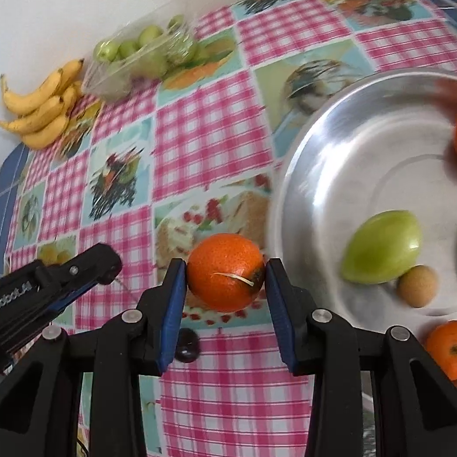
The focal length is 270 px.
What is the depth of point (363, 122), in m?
0.179
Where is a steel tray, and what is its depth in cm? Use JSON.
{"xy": [369, 142], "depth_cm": 18.1}
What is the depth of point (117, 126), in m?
0.341
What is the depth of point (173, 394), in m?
0.176
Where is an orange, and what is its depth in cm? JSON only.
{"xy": [225, 278], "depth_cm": 11.2}
